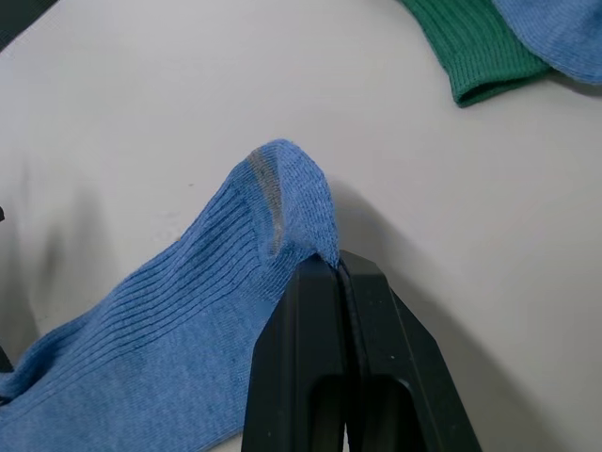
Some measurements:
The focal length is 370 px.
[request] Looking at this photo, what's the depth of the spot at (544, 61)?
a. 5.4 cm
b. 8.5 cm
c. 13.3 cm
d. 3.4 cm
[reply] c.
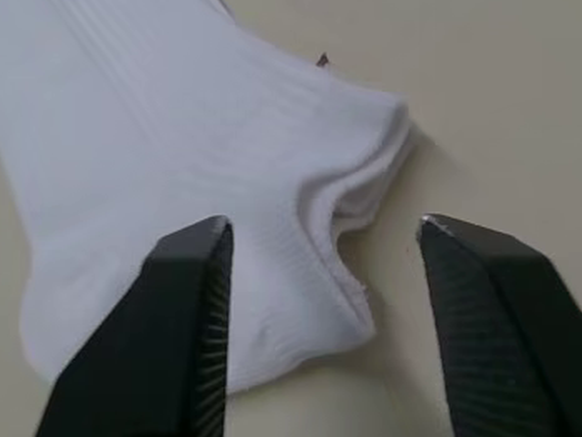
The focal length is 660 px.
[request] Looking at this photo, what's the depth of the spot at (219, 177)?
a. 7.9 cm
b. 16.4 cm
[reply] b.
